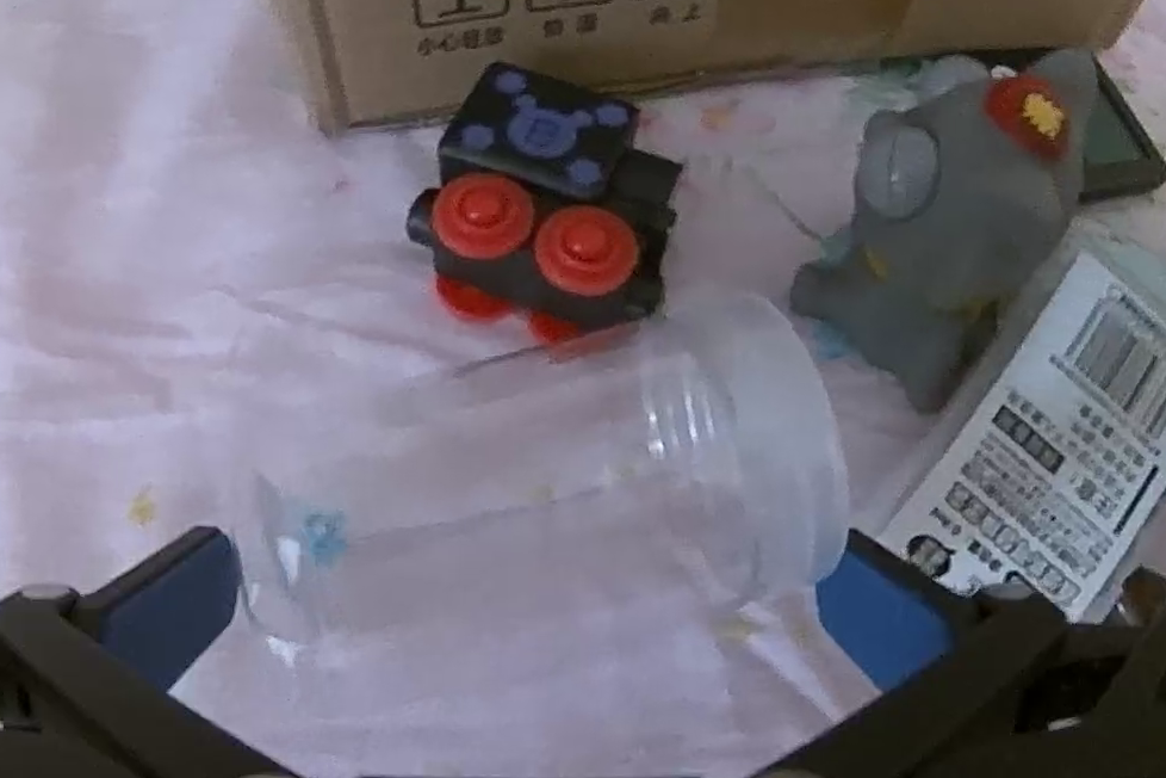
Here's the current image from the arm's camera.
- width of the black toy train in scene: 5 cm
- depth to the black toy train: 17 cm
